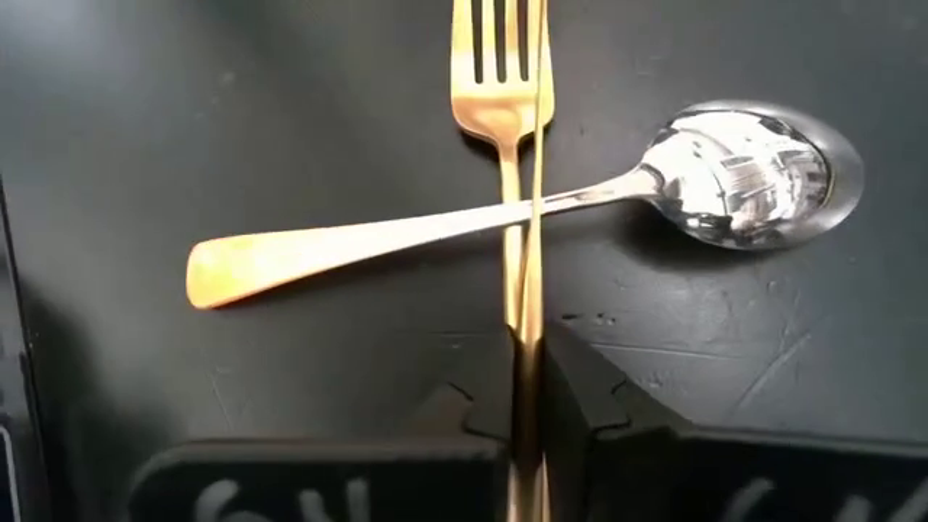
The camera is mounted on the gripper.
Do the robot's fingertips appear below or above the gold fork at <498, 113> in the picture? below
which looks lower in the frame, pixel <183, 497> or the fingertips pixel <183, 497>
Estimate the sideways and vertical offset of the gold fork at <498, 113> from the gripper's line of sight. 4 millimeters left, 49 millimeters up
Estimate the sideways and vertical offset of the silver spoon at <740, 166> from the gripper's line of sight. 48 millimeters right, 40 millimeters up
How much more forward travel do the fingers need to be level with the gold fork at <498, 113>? 27 millimeters
